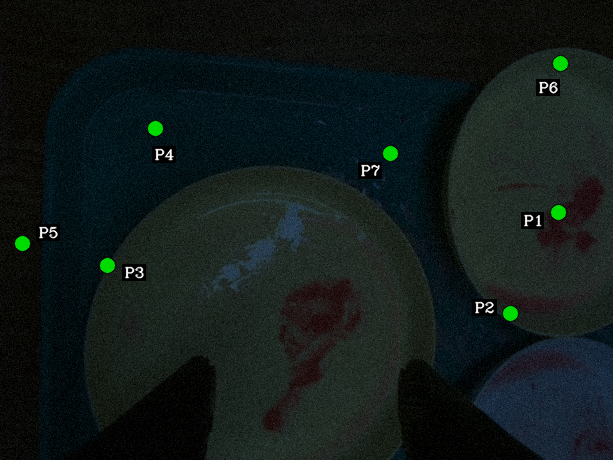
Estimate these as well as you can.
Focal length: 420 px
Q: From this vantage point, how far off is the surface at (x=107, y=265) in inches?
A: 8.4 inches
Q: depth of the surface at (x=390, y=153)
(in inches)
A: 10.4 inches
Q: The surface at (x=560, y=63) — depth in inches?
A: 10.4 inches
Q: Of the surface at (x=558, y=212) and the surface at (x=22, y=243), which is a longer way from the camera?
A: the surface at (x=558, y=212)
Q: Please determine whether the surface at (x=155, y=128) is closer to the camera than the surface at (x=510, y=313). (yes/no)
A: yes
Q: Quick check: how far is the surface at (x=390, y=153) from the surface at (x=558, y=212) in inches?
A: 5.0 inches
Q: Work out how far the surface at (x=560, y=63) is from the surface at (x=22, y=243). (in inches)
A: 13.1 inches
